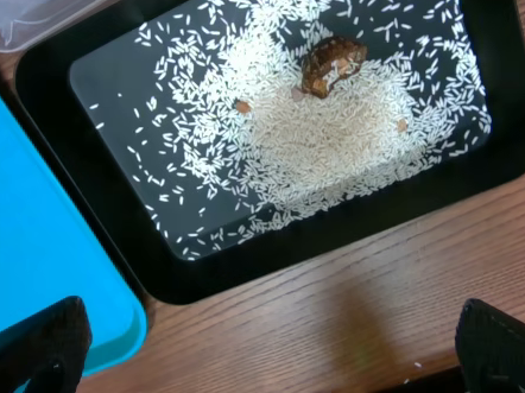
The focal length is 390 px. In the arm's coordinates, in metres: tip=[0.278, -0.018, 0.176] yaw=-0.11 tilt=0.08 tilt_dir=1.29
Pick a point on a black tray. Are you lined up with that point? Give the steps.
Black tray: pixel (181, 280)
Going straight down, the gripper lands at: (269, 137)
Offset right in the picture ≈ -0.067 m
Offset up in the picture ≈ -0.108 m
Picture right, in the arm's axes = (cos(yaw), sin(yaw)) = (cos(-0.11), sin(-0.11)) = (0.994, -0.110)
Picture up, in the arm's axes = (-sin(yaw), cos(yaw)) = (0.110, 0.994)
Move = offset right · picture right + offset up · picture up = -0.067 · (0.994, -0.110) + (-0.108) · (0.110, 0.994) = (-0.078, -0.100) m
Goal = tip + move = (0.278, -0.018) + (-0.078, -0.100) = (0.200, -0.118) m
Length of the move = √((-0.078)² + (-0.100)²) = 0.127 m
Lined up (within 0.02 m)? 0.127 ≥ 0.02, so no
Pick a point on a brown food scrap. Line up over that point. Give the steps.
Brown food scrap: pixel (339, 52)
Going straight down, the gripper lands at: (269, 137)
Offset right in the picture ≈ 0.040 m
Offset up in the picture ≈ 0.056 m
Picture right, in the arm's axes = (cos(yaw), sin(yaw)) = (cos(-0.11), sin(-0.11)) = (0.994, -0.110)
Picture up, in the arm's axes = (-sin(yaw), cos(yaw)) = (0.110, 0.994)
Move = offset right · picture right + offset up · picture up = 0.040 · (0.994, -0.110) + 0.056 · (0.110, 0.994) = (0.046, 0.051) m
Goal = tip + move = (0.278, -0.018) + (0.046, 0.051) = (0.324, 0.033) m
Length of the move = √(0.046² + 0.051²) = 0.069 m
Lined up to begin with (within 0.02 m)? 0.069 ≥ 0.02, so no
